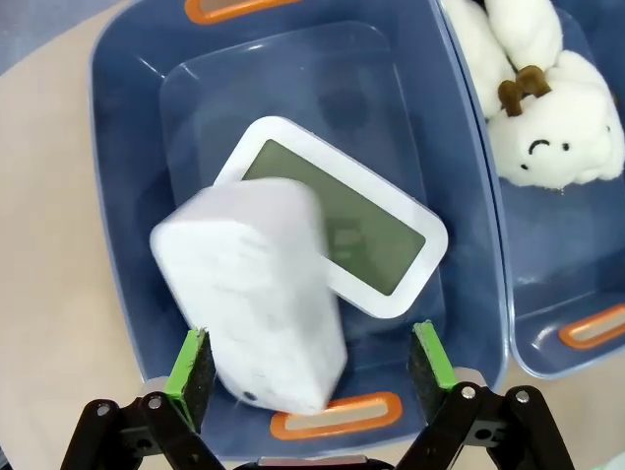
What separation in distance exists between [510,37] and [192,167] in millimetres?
238

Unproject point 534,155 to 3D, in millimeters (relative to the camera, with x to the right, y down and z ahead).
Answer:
(135, -49, 185)

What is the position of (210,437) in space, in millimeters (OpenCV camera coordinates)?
(-62, 122, 186)

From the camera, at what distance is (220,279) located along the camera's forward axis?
160 mm

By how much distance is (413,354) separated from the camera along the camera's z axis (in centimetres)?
13.0

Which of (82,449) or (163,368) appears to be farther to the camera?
(163,368)

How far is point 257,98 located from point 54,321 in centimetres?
28.0

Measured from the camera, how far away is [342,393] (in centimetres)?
22.3

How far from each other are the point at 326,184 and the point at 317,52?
117 millimetres

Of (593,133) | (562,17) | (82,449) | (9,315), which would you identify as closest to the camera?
(82,449)

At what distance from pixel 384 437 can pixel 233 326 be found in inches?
4.02

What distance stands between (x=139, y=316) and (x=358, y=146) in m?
0.182

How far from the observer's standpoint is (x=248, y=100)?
247mm

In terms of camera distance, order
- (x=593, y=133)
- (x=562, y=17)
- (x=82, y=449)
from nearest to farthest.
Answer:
(x=82, y=449), (x=593, y=133), (x=562, y=17)

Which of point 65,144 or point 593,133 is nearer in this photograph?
point 593,133

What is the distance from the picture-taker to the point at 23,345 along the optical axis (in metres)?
0.281

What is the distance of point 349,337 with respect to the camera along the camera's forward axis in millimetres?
252

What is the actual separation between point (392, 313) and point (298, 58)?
190 millimetres

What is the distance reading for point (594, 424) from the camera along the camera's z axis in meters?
0.254

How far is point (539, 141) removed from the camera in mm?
178

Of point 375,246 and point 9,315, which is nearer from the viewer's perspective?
point 375,246

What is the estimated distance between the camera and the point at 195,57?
24.3 cm

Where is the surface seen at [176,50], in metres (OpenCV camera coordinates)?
(-0.098, -0.134, 0.223)
